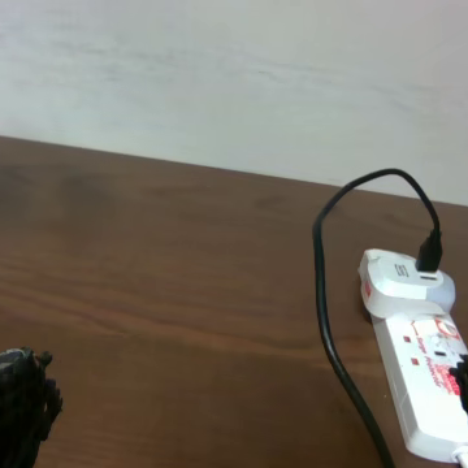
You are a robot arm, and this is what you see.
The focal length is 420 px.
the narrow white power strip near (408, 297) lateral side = Right.
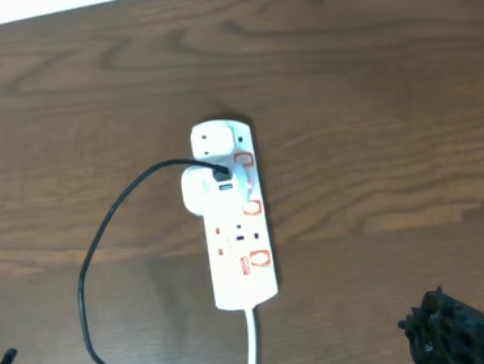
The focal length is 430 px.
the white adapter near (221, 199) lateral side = Right.
